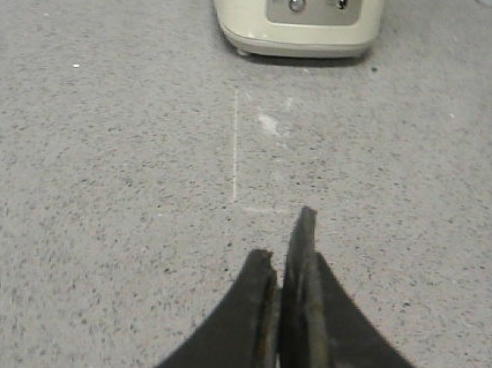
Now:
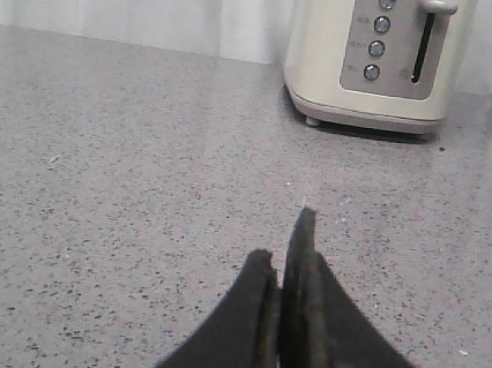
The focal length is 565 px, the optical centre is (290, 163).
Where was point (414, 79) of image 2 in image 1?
[341, 5]
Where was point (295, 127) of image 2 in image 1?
[226, 60]
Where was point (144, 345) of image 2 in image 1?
out of view
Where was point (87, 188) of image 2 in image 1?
[18, 191]
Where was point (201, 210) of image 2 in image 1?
[133, 202]
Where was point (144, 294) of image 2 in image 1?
[85, 322]
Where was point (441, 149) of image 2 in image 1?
[373, 69]
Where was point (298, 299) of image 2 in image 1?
on the gripper
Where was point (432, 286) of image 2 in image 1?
[348, 263]
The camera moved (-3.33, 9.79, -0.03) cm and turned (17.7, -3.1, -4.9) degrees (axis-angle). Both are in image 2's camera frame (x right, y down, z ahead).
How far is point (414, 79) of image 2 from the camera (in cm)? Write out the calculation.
Same point in image 1: (341, 5)
Lens distortion: small
Without the rotation = (341, 5) rotated by (-17.7, 3.1, 4.9) degrees = (375, 189)
Parallax in y = 189 - 79 = 110 px
Pixels from centre = 189 - 163 = 26 px
Depth = (focal length * move down - pixels from centre * move ahead) / parallax = (565 * 9.79 - 26 * (-0.03)) / 110 = (5531.35 - (-0.78)) / 110 = 5532.13 / 110 = 50.3 cm
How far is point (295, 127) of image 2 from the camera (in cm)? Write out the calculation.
Same point in image 1: (226, 60)
Lens distortion: small
Without the rotation = (226, 60) rotated by (-17.7, 3.1, 4.9) degrees = (259, 232)
Parallax in y = 232 - 127 = 105 px
Pixels from centre = 232 - 163 = 69 px
Depth = (focal length * move down - pixels from centre * move ahead) / parallax = (565 * 9.79 - 69 * (-0.03)) / 105 = (5531.35 - (-2.07)) / 105 = 5533.42 / 105 = 52.7 cm
